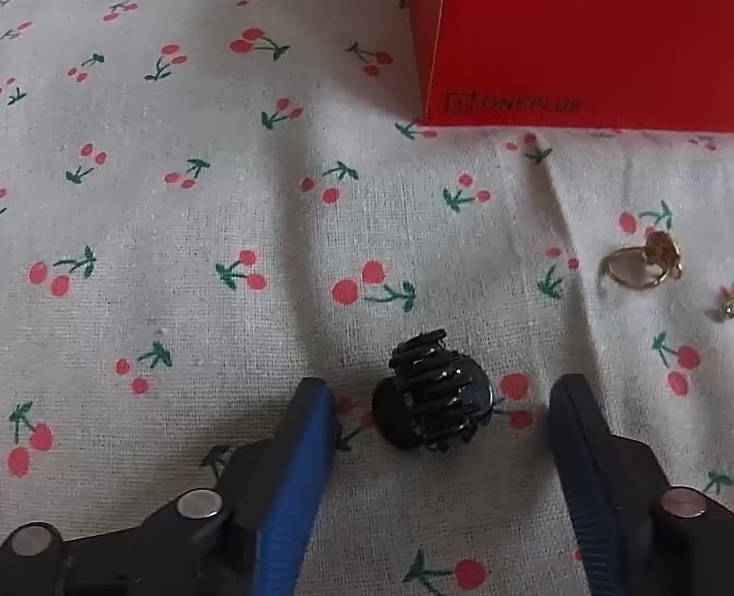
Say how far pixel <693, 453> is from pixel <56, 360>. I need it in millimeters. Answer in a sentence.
I get 148 millimeters.

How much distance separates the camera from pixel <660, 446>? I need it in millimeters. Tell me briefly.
About 114 millimeters.

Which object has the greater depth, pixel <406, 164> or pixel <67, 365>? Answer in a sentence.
Pixel <406, 164> is the farther one.

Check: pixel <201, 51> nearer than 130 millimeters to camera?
No.

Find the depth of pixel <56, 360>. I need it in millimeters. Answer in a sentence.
I'd estimate 125 millimeters.

